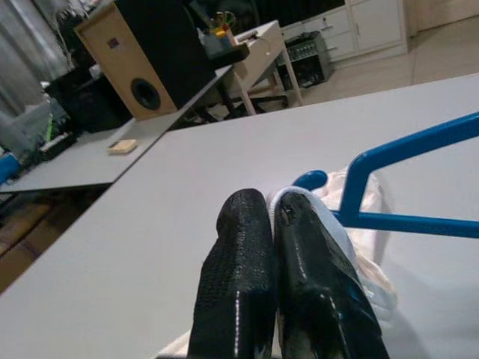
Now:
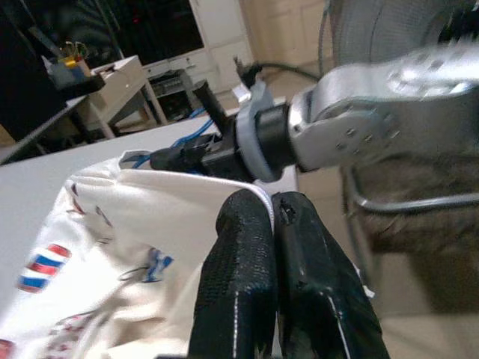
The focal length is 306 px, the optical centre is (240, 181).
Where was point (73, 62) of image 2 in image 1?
[222, 32]
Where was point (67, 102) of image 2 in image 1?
[216, 72]
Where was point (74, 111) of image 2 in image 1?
[221, 81]
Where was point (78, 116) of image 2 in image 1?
[223, 85]
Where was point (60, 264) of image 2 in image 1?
hidden
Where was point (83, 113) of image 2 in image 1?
[228, 82]
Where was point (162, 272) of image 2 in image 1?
hidden
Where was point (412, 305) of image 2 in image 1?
out of view
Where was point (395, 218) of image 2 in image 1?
out of view
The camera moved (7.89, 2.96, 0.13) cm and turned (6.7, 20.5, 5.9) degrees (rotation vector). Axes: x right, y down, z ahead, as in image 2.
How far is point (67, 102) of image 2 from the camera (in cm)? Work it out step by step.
Match in image 1: (216, 72)
Lens distortion: small
Without the rotation = (216, 72) rotated by (-6.7, -20.5, -5.9) degrees = (90, 111)
Parallax in x = 90 - 67 = 23 px
Pixels from centre = 90 - 240 = -150 px
Depth = (focal length × move right - pixels from centre × move ahead) / parallax = (306 × 7.89 - (-150) × 0.13) / 23 = (2414.34 - (-19.5)) / 23 = 2433.84 / 23 = 105.8 cm
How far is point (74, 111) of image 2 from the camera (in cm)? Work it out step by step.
Match in image 1: (221, 81)
Lens distortion: small
Without the rotation = (221, 81) rotated by (-6.7, -20.5, -5.9) degrees = (97, 120)
Parallax in x = 97 - 74 = 23 px
Pixels from centre = 97 - 240 = -143 px
Depth = (focal length × move right - pixels from centre × move ahead) / parallax = (306 × 7.89 - (-143) × 0.13) / 23 = (2414.34 - (-18.59)) / 23 = 2432.93 / 23 = 105.8 cm
